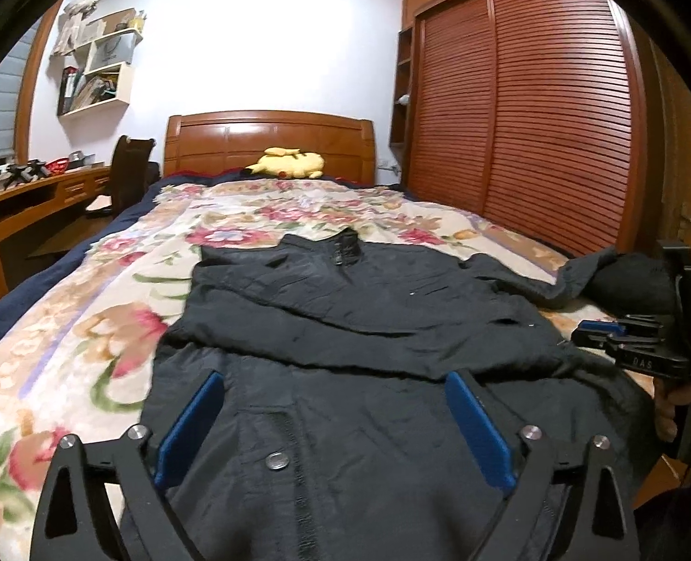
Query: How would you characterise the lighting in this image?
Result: Bright and fairly even
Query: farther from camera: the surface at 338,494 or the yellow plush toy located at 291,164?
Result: the yellow plush toy located at 291,164
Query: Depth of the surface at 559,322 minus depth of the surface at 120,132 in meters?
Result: -0.800 metres
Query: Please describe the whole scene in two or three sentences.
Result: The photo shows a bedroom in which a dark jacket is spread out across a bed with a floral cover, with gripper jaws visible in the foreground. A yellow plush toy rests near the wooden headboard, and a desk with a chair stands to the left. A tall louvred wooden wardrobe stands to the right, where a hand and part of another gripper are also visible.
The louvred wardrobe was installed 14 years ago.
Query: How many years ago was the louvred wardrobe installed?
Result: 14 years ago
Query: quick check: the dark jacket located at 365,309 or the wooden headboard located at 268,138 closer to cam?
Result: the dark jacket
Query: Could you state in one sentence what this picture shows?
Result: It shows a dark garment laid out on a bed in a bedroom, seen from behind gripper jaws with blue pads.
